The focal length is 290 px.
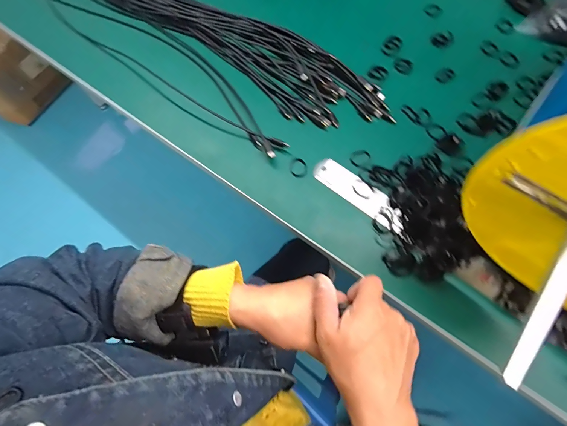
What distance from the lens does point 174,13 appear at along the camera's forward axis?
0.55 metres

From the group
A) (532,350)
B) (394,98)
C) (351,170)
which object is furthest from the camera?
(394,98)

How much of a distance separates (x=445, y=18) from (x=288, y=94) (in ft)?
1.10

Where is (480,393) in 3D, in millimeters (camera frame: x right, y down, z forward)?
(727, 664, 1063)

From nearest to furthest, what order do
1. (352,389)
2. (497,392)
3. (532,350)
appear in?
(532,350) → (352,389) → (497,392)

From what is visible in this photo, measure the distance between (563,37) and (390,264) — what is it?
49.5 centimetres

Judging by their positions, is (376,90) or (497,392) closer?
(376,90)

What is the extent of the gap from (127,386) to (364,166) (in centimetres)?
34.9

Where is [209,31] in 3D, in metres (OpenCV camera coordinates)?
(-0.136, -0.333, 0.529)

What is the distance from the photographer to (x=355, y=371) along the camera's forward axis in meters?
0.22

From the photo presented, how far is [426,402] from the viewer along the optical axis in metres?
1.07

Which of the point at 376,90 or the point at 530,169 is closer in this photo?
the point at 530,169

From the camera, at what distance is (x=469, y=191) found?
9.07 inches

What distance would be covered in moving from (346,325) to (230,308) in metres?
0.10

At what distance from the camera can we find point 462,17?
0.52 m

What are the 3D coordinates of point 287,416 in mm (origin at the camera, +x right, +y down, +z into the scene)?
(3, 195, 276)

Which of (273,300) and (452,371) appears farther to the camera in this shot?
(452,371)

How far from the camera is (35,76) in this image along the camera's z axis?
4.962ft

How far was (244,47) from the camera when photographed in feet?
1.65

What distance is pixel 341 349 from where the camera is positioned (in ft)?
0.75

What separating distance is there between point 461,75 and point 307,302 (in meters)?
0.44

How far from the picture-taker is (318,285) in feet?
0.87

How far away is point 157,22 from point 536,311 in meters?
0.67
